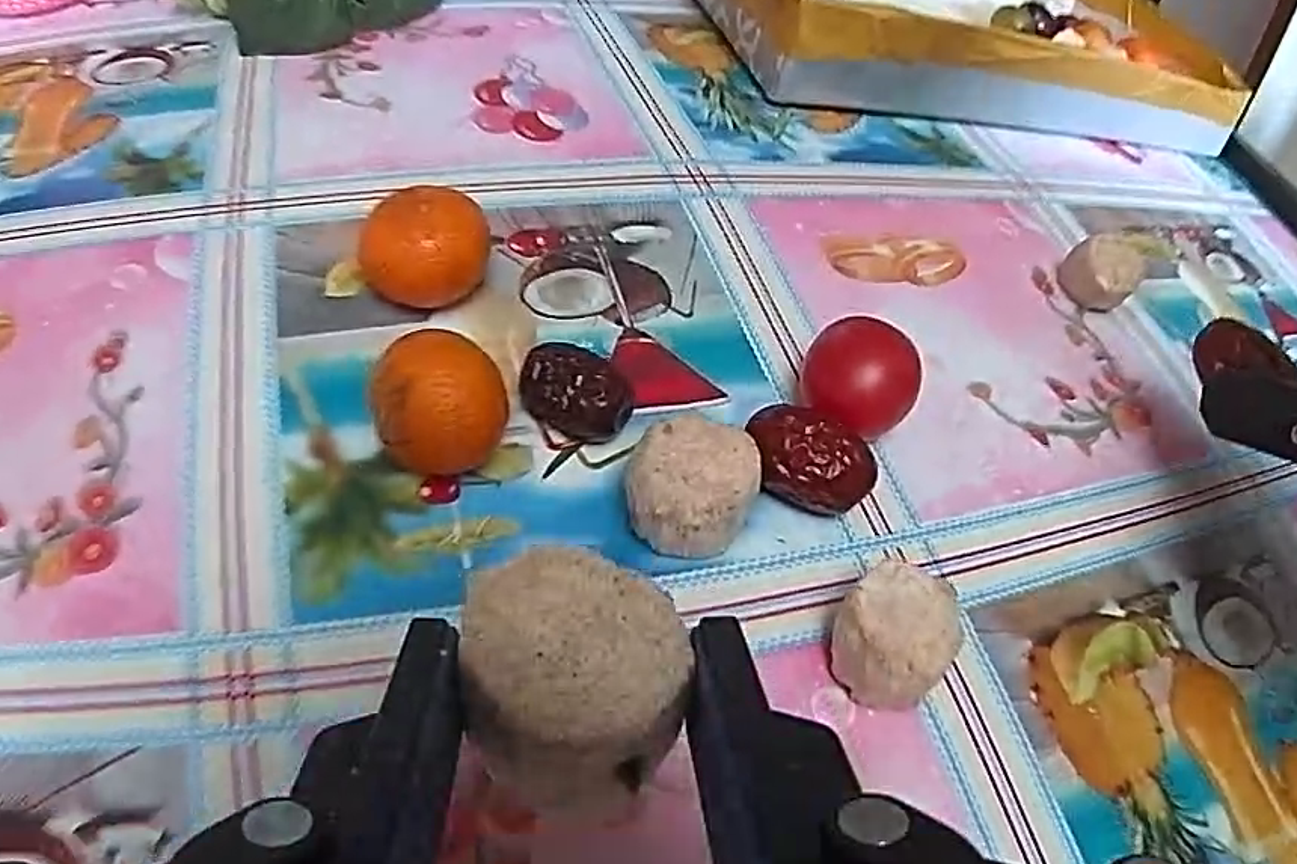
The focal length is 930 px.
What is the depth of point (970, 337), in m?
0.263
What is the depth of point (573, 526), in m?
0.200
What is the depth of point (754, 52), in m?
0.346
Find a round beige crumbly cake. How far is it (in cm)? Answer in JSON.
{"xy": [575, 655], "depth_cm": 10.8}
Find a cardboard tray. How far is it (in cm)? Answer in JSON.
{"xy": [809, 50], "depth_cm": 32.1}
